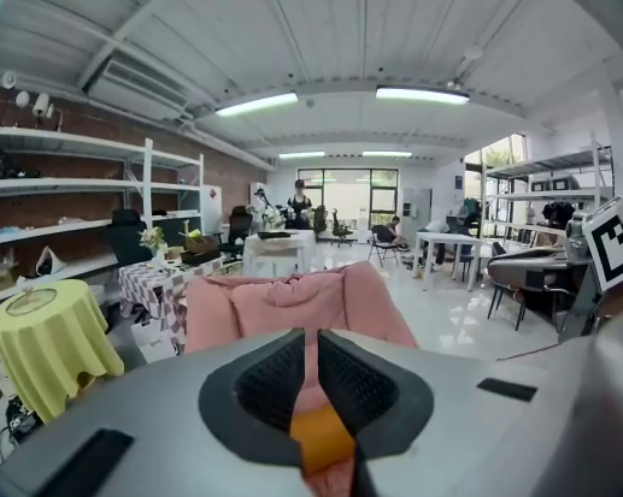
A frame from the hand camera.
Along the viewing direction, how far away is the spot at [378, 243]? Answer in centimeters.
It's about 383.0 cm away.

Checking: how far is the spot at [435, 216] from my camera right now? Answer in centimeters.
It's about 464.9 cm away.

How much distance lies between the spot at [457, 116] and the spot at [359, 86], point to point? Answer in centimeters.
200.7 cm or so.

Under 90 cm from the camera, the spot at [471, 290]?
no

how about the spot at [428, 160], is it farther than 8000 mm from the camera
no

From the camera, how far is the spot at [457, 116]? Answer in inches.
The camera is 87.8 in from the spot at [457, 116].

